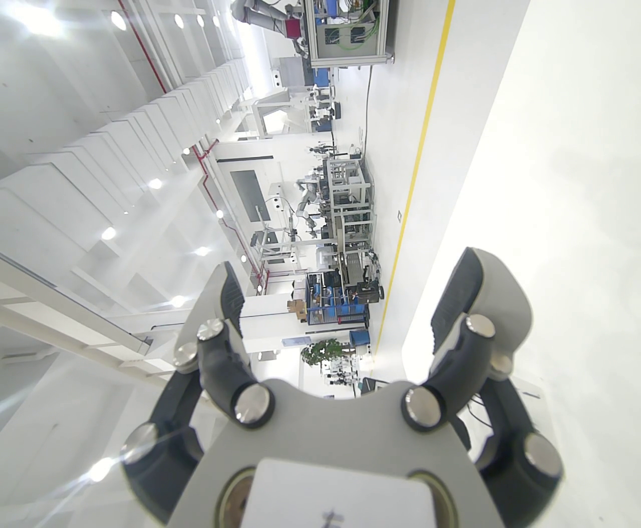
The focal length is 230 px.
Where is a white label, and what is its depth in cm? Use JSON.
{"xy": [290, 494], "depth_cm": 4.2}
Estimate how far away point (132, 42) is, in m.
3.418
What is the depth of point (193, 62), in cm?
441.5
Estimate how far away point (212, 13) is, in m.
4.844
